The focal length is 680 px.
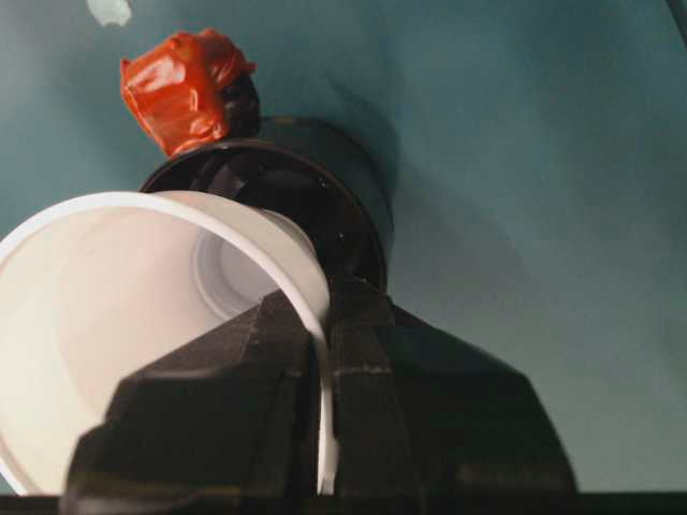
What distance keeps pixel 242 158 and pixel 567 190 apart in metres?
0.110

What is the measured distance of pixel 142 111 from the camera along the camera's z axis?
16.4cm

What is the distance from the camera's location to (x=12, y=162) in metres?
0.245

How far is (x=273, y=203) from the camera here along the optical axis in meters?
0.228

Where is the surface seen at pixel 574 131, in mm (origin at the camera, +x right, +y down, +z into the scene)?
(72, -53, 222)

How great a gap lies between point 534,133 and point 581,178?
23 mm

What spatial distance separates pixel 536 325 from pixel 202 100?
0.483 ft

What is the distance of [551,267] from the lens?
0.786 feet

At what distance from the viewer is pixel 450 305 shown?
248mm

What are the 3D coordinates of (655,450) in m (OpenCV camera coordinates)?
(0.117, 0.064, 0.262)

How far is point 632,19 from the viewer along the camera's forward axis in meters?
0.208

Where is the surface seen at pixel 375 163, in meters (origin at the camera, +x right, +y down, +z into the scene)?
(0.006, -0.043, 0.232)

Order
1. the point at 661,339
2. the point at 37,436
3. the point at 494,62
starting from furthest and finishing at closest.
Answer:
the point at 661,339 > the point at 494,62 > the point at 37,436

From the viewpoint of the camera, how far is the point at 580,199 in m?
0.230

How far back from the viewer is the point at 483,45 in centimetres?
21.5

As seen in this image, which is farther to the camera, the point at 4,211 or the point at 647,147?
the point at 4,211

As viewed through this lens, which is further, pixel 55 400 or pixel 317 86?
pixel 317 86

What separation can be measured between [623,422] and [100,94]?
0.750 feet

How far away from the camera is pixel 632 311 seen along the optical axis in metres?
0.243

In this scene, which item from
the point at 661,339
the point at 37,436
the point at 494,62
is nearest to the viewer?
the point at 37,436

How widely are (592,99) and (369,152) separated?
75 mm

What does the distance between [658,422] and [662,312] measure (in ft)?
0.152

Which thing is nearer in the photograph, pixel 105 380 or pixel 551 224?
pixel 105 380
